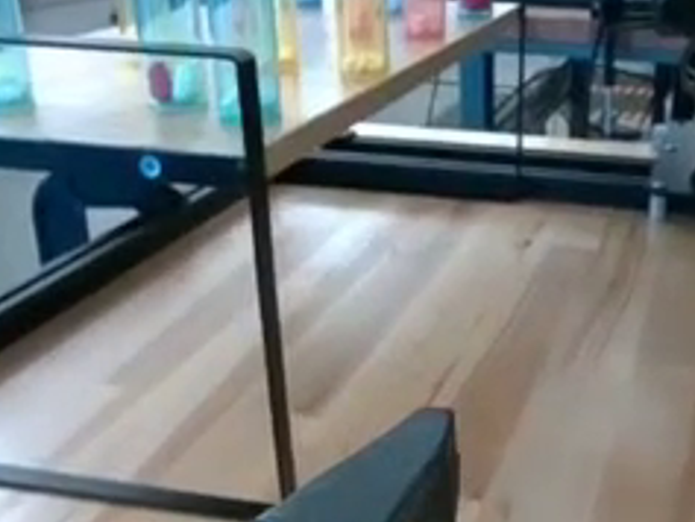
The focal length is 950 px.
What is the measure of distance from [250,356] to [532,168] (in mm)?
324

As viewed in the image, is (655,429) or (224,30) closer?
(224,30)

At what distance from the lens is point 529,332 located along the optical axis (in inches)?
19.83

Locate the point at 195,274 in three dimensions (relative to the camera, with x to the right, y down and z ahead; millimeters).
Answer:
(-87, 8, 610)

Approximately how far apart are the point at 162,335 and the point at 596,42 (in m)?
1.26

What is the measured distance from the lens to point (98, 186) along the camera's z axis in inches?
13.52

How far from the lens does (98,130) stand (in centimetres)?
35.4

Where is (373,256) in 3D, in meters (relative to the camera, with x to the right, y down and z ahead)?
(0.019, -0.003, 0.619)

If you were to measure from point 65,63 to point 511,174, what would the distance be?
13.55 inches

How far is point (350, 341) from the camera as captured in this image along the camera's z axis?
50.9 cm

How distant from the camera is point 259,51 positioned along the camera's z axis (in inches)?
13.59

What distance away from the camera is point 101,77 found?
43.6 cm

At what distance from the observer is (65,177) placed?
34.8 centimetres

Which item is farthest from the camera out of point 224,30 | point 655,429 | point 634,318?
point 634,318

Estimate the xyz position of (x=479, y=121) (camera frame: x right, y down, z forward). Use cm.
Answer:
(25.0, -26.1, 177.9)

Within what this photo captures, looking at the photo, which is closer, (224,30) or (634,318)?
(224,30)

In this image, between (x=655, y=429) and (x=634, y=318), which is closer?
(x=655, y=429)

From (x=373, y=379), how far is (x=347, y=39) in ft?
0.52

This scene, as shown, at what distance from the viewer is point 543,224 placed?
2.144ft

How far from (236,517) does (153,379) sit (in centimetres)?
12.8

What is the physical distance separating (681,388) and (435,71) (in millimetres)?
203

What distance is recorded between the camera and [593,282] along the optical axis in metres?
0.56

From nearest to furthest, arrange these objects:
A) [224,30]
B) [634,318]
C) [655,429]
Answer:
1. [224,30]
2. [655,429]
3. [634,318]
